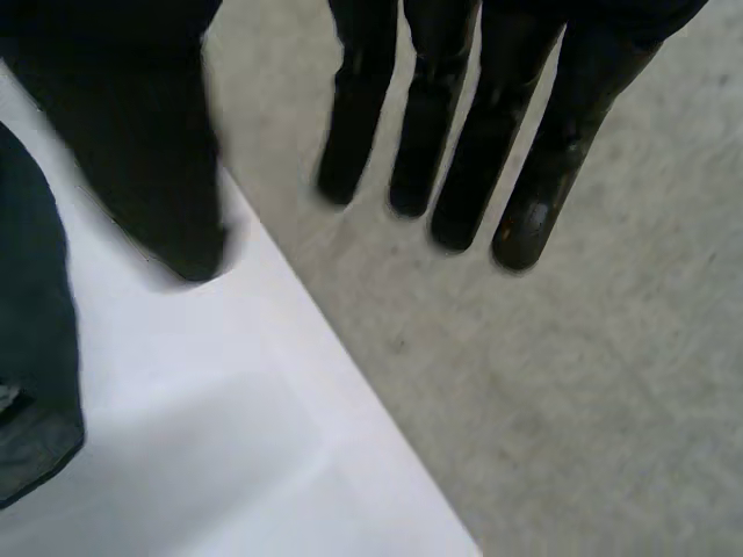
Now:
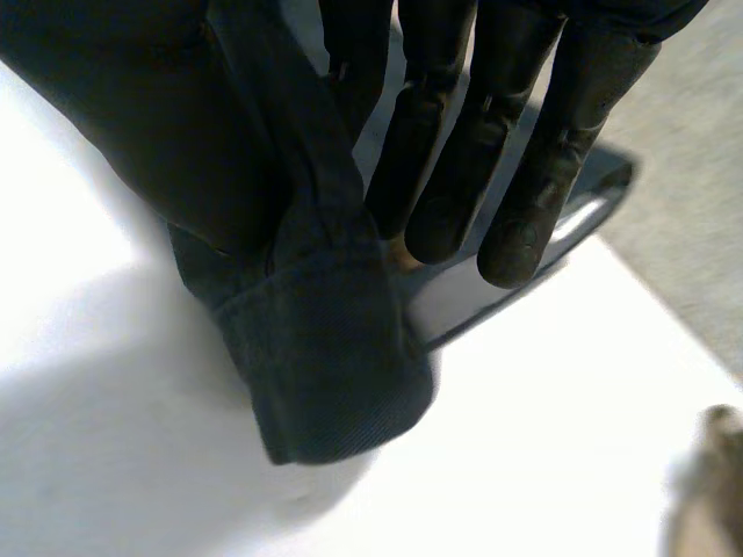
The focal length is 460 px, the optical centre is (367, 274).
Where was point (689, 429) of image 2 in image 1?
out of view
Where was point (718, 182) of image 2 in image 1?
[470, 381]
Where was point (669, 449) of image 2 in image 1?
out of view
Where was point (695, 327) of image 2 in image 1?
[452, 495]
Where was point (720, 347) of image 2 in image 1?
[467, 514]
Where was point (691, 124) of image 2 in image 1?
[455, 332]
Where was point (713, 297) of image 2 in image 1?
[464, 472]
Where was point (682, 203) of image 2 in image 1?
[446, 392]
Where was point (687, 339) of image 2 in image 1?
[440, 510]
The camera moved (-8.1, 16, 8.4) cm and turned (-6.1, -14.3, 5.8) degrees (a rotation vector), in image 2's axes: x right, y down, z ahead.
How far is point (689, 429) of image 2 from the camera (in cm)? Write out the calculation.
Same point in image 1: out of view, so can't triangulate
Estimated depth ≈ 31.6 cm
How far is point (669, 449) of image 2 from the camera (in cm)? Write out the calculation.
Same point in image 1: out of view, so can't triangulate
Estimated depth ≈ 27.4 cm
